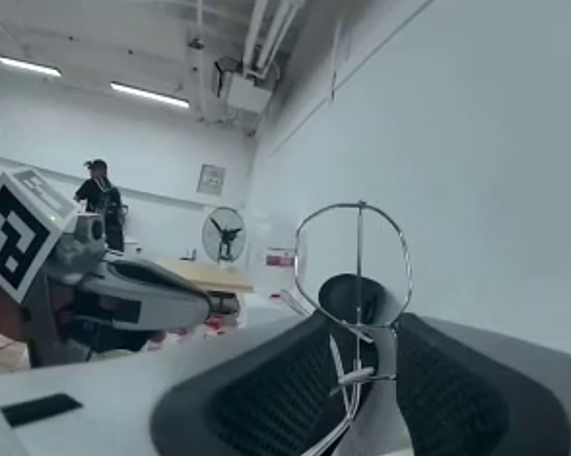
Input: How far does pixel [189, 12] lie from the point of view of this shot?
Output: 300.1 centimeters
Input: Which one is less deep in the scene, pixel [319, 78] or pixel [529, 115]?
Output: pixel [529, 115]
Input: Checking: how far is pixel [319, 78] from pixel [408, 179]?
Output: 151.9 centimeters
Input: How far is pixel [375, 103] from where the picture was taken?
Output: 108.6 centimeters
Input: Measure pixel [375, 103] to pixel [529, 115], straight line.
Output: 74.3 centimeters
Input: Of pixel [127, 47] and pixel [408, 179], which is a longer way from the camera?
Output: pixel [127, 47]
